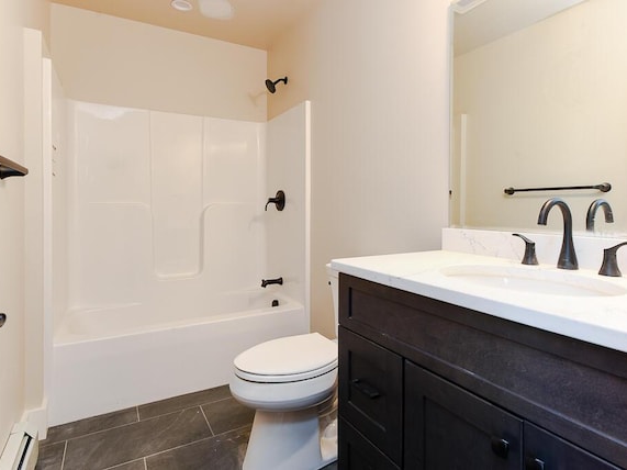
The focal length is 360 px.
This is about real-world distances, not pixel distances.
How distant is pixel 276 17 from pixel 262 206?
1.42m

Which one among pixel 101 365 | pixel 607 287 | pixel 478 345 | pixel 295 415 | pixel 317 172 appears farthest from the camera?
pixel 317 172

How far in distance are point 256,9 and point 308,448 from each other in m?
2.59

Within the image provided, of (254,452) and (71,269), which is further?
(71,269)

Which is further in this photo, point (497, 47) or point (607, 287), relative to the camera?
point (497, 47)

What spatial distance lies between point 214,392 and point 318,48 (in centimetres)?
222

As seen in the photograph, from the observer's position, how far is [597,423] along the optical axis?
0.54 m

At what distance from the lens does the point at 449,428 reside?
0.77 m

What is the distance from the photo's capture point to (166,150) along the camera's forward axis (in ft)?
8.90

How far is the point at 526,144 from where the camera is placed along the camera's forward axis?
4.01ft

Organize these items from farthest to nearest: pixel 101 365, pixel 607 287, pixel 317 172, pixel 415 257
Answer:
pixel 317 172, pixel 101 365, pixel 415 257, pixel 607 287

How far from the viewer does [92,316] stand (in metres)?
2.43

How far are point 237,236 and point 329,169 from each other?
1.16 m

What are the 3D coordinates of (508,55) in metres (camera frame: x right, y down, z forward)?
(0.69, -0.64, 1.28)

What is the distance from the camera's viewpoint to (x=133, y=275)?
8.55 feet

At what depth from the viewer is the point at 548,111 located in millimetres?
1152

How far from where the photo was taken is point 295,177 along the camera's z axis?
8.38 feet

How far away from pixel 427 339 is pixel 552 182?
71 cm

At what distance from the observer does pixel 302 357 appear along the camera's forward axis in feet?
4.90

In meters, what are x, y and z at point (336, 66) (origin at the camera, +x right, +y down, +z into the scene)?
(0.13, -0.99, 2.10)

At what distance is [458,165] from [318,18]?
1482mm

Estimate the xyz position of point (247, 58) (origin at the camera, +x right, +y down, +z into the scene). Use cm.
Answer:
(-55, -148, 299)

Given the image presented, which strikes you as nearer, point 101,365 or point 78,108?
point 101,365
